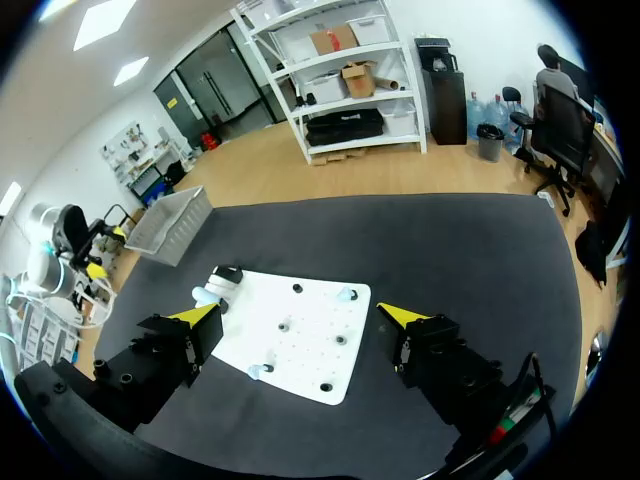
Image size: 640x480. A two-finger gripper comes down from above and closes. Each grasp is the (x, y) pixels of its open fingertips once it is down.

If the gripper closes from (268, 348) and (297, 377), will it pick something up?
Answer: No

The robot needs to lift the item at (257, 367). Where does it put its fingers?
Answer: [[254, 364], [275, 378]]

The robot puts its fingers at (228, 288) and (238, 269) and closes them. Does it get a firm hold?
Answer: Yes

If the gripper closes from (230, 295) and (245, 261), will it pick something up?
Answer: Yes

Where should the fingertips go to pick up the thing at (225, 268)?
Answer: [[226, 294], [240, 262]]

